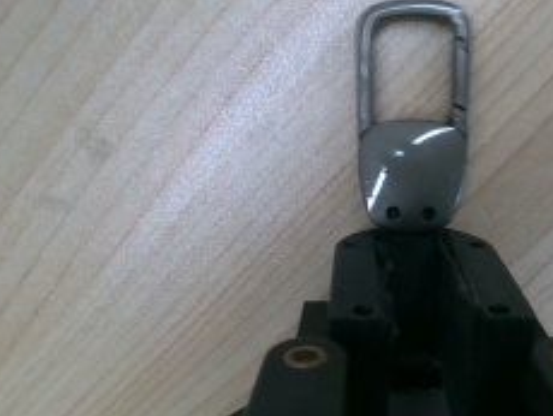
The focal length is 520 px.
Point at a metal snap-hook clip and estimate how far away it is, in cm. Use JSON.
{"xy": [414, 152], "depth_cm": 8.6}
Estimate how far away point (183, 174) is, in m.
0.111
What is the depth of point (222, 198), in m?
0.112
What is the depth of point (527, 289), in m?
0.113
